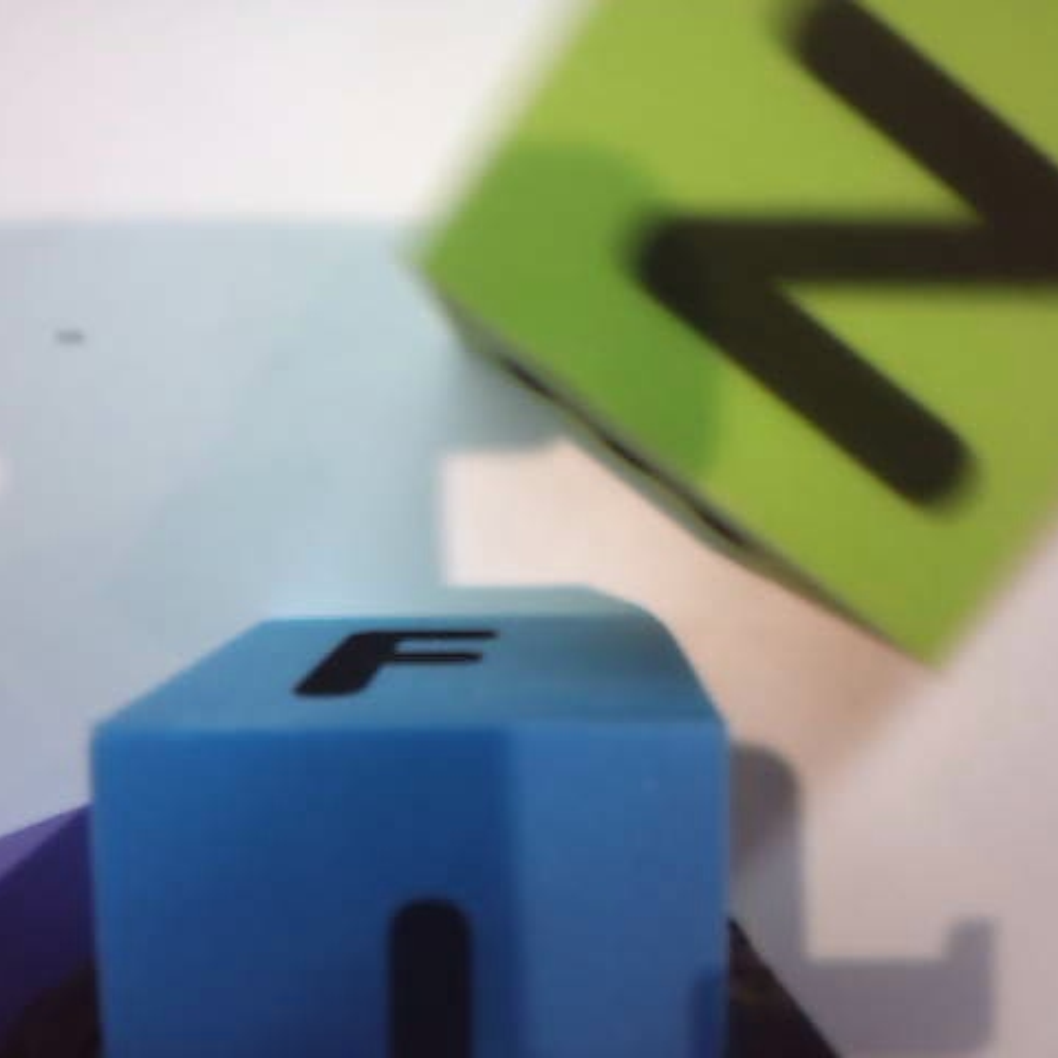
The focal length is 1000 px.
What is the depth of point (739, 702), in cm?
12.9
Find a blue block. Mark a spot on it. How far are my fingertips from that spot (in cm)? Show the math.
Where the fingertips would meet: pixel (438, 932), depth ≈ 9.5 cm
Blue block: pixel (389, 838), depth ≈ 7.1 cm
Forward = object depth - fingertip depth = 7.1 - 9.5 = -2.4 cm
Right of the fingertips ≈ -0.1 cm
Down from the fingertips ≈ -1.6 cm
Total distance = √(forward² + right² + down²) = √((-2.4)² + (-0.1)² + (-1.6)²) = 2.9 cm
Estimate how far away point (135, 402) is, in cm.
12.4
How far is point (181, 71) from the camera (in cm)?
12.0
